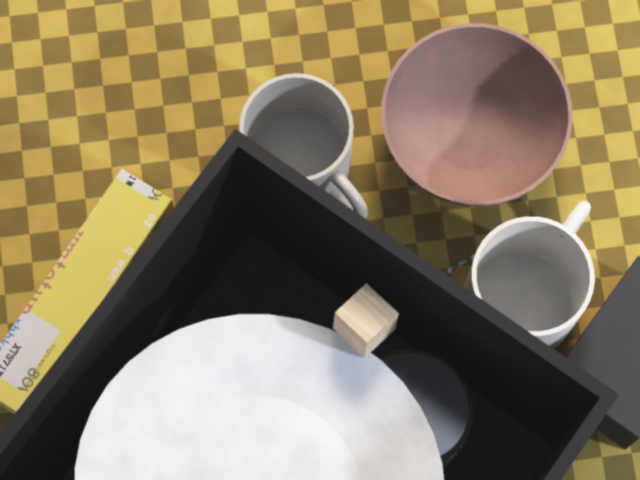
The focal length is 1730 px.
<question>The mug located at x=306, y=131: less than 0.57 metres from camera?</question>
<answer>No</answer>
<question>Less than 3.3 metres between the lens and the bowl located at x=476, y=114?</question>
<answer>Yes</answer>
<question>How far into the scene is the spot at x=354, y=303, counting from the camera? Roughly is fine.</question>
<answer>~1.1 metres</answer>
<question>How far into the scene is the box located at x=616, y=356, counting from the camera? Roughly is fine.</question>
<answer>~1.3 metres</answer>
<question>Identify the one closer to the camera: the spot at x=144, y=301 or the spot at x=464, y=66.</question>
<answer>The spot at x=144, y=301</answer>
